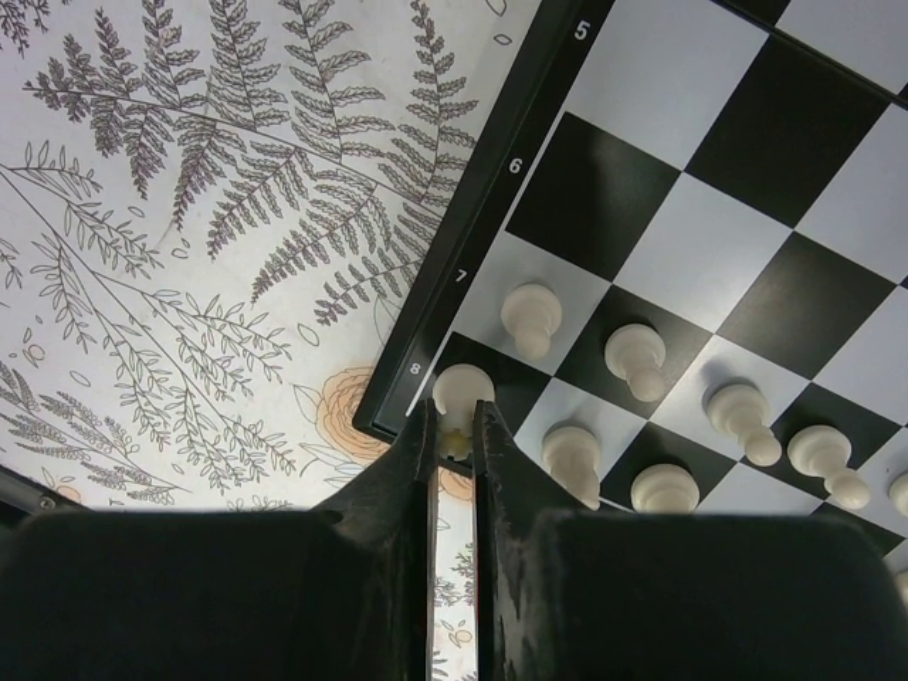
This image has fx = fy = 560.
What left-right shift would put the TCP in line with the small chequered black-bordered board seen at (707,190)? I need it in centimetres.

Right by 6.1 centimetres

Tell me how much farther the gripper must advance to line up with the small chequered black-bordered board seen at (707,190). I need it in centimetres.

About 3.2 centimetres

